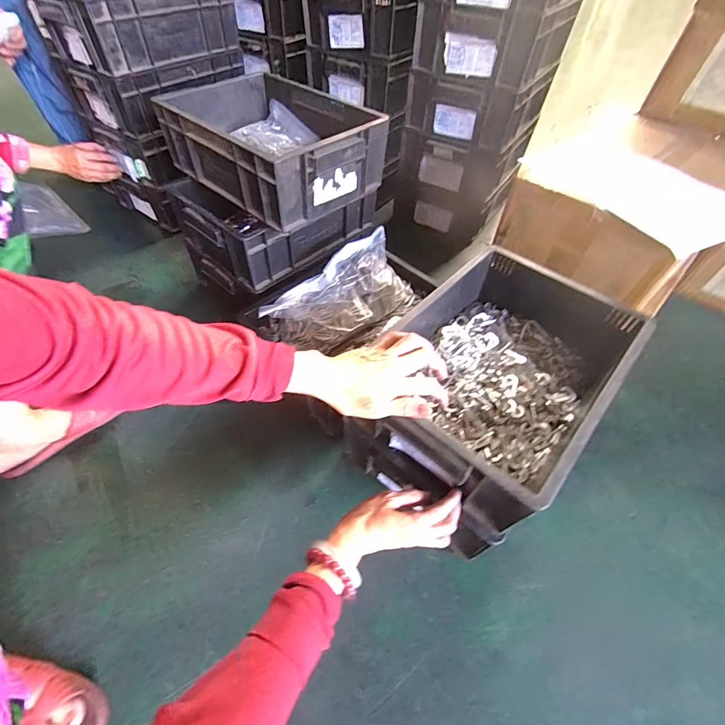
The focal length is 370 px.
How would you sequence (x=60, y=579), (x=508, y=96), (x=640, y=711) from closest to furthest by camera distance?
(x=640, y=711)
(x=60, y=579)
(x=508, y=96)

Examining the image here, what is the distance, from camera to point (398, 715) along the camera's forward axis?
403 millimetres

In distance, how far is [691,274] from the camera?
91.4 centimetres

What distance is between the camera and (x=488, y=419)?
497 mm

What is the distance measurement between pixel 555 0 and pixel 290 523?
102.3cm

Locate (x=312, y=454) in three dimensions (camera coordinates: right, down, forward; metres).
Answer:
(-0.083, 0.153, 0.596)

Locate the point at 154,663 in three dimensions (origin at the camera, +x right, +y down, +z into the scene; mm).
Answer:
(-250, 362, 419)

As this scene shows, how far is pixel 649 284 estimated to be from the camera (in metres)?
0.548

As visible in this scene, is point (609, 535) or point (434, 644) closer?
point (434, 644)

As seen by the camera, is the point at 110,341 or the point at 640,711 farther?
the point at 640,711

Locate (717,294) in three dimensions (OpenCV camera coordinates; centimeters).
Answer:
(82.5, -15.6, 90.5)

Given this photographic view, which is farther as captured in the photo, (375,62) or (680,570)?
(375,62)

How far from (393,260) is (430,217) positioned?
0.370 m

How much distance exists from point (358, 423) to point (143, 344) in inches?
11.29

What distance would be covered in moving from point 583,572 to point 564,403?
23.6 centimetres

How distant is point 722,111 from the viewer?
76.2 centimetres

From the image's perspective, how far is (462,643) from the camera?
1.478ft

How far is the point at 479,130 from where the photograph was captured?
864 mm

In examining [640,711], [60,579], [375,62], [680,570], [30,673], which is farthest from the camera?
[375,62]

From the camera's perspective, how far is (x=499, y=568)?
0.510 metres

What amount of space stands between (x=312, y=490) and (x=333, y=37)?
1060 millimetres

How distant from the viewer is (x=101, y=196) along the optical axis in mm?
1141

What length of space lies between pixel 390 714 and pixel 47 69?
146.0 cm
